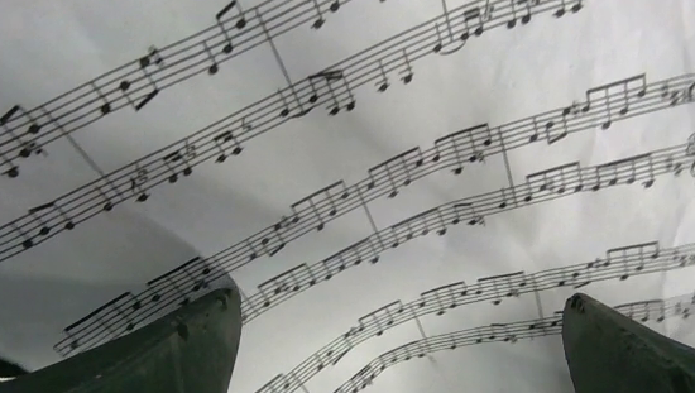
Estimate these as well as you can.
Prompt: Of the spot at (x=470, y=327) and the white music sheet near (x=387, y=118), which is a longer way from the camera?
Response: Looks like the spot at (x=470, y=327).

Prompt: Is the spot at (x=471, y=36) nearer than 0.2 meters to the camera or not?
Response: Yes.

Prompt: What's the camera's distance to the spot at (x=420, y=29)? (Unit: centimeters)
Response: 12.4 centimeters, roughly.

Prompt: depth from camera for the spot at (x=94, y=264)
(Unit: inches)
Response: That's 5.1 inches.

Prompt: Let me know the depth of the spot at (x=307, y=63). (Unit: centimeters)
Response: 12.0 centimeters or so.

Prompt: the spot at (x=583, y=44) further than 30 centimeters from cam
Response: No.

